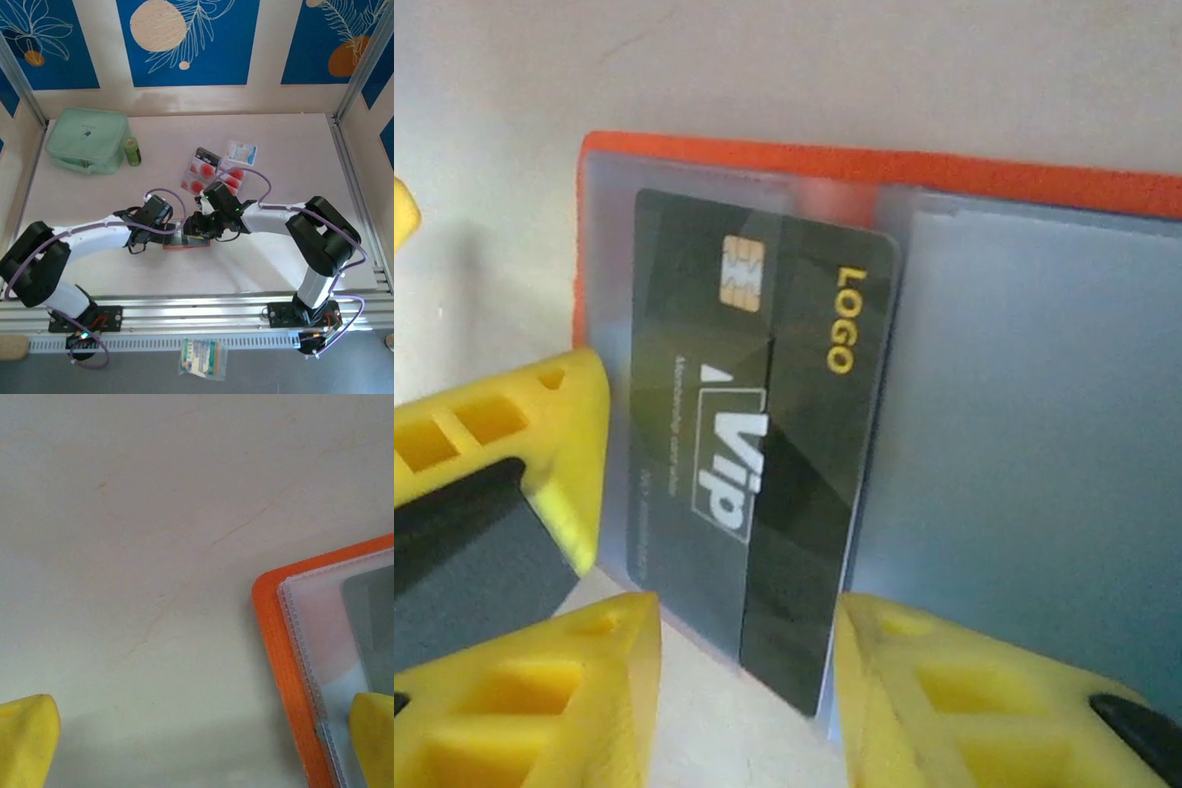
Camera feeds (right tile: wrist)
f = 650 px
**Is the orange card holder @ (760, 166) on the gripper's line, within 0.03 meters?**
no

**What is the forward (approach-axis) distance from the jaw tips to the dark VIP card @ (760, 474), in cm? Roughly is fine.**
3

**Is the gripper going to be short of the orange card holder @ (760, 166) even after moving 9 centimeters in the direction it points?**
no

